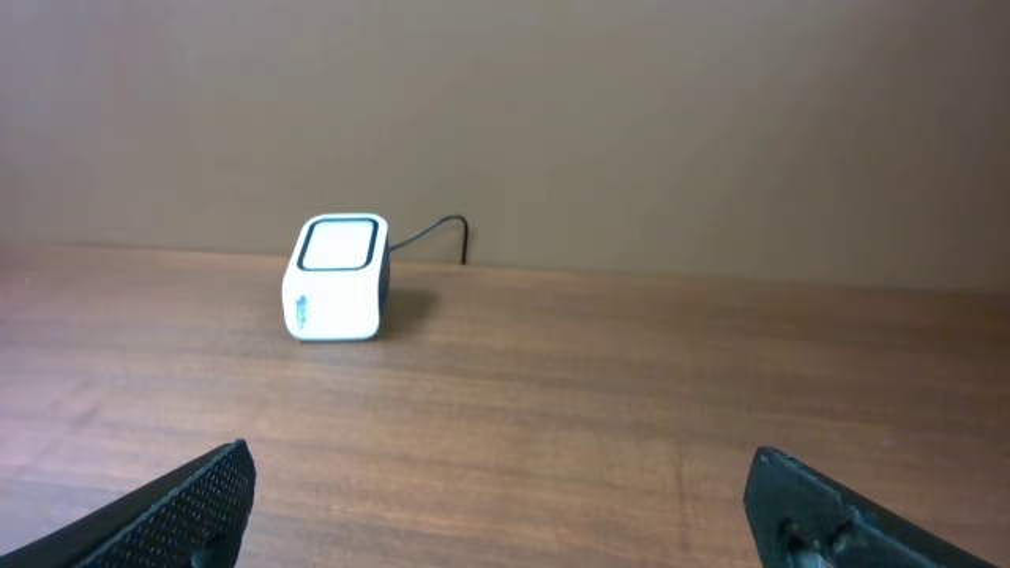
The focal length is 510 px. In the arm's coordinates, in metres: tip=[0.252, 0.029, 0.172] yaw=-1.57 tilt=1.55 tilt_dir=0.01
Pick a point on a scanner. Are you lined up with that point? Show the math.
Scanner: at (336, 280)
Where the gripper would land, going straight down: below the image
Gap right in the image ≈ -0.153 m
Gap up in the image ≈ 0.352 m
Image right, in the arm's axes = (cos(yaw), sin(yaw)) = (cos(-1.57), sin(-1.57)) = (0.001, -1.000)
Image up, in the arm's axes = (-sin(yaw), cos(yaw)) = (1.000, 0.001)
Move = gap right × image right + gap up × image up = -0.153 × (0.001, -1.000) + 0.352 × (1.000, 0.001) = (0.352, 0.153) m
New position = tip + move = (0.252, 0.029) + (0.352, 0.153) = (0.604, 0.182) m
Length of the move = √(0.352² + 0.153²) = 0.384 m
Lined up (within 0.02 m)? 0.384 ≥ 0.02, so no
